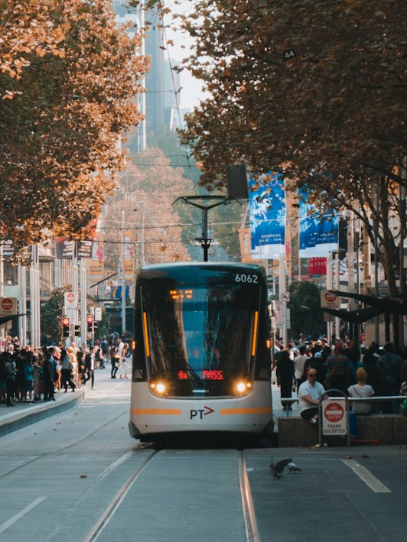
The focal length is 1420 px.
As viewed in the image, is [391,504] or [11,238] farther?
[11,238]

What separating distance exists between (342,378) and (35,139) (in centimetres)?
1523

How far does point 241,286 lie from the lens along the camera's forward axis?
1040 inches

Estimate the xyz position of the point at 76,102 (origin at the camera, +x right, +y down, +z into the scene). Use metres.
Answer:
(-4.21, -5.56, 46.77)

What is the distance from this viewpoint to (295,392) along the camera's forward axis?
51.1 m

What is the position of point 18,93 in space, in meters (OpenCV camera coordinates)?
(-4.29, -4.12, 32.85)

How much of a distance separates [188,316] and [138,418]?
2067mm

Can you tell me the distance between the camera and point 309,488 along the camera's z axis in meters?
18.8

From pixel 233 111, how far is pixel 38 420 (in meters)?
11.5

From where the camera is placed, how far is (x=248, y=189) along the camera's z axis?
1538 inches

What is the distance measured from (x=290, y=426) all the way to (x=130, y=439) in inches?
221

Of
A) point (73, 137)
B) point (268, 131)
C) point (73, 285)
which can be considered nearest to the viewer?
point (268, 131)

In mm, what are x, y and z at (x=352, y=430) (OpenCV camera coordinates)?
(2771, 2974, 26609)

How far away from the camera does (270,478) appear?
2007cm

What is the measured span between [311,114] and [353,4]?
6555 millimetres

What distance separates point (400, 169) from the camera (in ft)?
142

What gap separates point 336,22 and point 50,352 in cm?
3235

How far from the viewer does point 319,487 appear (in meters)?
19.0

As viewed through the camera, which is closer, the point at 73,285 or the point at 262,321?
the point at 262,321

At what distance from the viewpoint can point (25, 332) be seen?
261 feet

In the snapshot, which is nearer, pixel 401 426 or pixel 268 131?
pixel 401 426

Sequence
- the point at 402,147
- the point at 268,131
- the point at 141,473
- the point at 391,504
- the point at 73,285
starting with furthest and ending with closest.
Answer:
the point at 73,285 → the point at 402,147 → the point at 268,131 → the point at 141,473 → the point at 391,504

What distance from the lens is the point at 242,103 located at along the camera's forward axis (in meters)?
31.5
